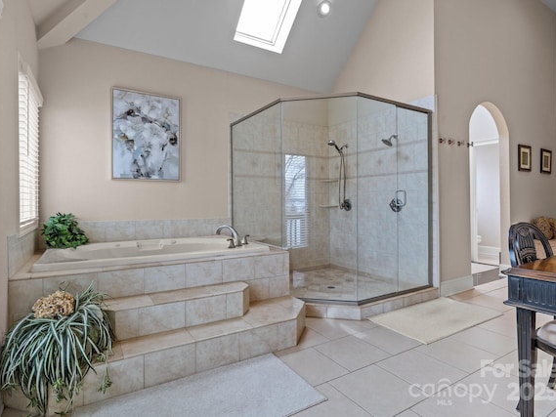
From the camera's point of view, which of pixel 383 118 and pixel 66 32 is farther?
pixel 383 118

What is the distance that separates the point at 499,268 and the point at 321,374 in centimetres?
378

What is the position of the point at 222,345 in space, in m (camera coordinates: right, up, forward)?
(-0.36, -0.89, 2.05)

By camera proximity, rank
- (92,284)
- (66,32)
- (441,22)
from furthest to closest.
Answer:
1. (441,22)
2. (66,32)
3. (92,284)

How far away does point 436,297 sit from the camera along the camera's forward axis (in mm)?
3438

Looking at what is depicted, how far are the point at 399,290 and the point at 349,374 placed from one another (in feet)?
5.17

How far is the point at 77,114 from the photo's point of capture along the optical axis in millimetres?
3037

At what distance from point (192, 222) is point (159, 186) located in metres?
0.55

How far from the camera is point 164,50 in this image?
3.43 metres

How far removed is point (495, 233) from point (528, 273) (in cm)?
543

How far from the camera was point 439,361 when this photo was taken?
2.13 meters

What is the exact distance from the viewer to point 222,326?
2187 millimetres

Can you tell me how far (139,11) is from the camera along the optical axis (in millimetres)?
3111

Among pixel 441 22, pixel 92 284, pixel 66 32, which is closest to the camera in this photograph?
pixel 92 284

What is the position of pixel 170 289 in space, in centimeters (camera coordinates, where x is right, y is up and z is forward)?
(-80, -60, 233)

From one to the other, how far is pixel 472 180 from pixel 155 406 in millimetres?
4986

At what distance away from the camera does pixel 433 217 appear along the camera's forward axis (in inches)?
139

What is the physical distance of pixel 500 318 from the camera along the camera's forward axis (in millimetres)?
2875

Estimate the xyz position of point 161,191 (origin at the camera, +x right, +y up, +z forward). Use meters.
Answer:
(-1.29, 0.18, 3.48)

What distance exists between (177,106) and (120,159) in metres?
0.86

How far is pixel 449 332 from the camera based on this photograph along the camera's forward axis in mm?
2573

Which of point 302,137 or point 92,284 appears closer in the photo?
point 92,284

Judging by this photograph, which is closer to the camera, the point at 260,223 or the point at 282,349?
the point at 282,349
